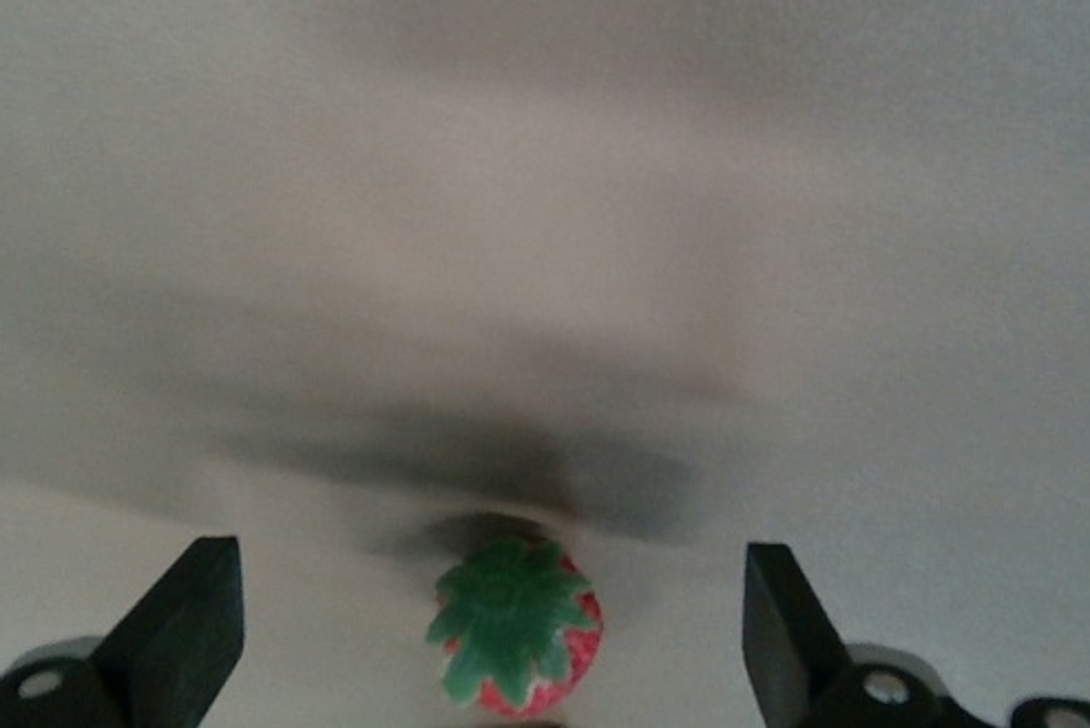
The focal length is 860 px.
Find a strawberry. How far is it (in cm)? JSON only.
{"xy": [516, 622], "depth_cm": 15.1}
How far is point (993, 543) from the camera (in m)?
0.164
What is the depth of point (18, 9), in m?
0.121
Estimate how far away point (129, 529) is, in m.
0.173
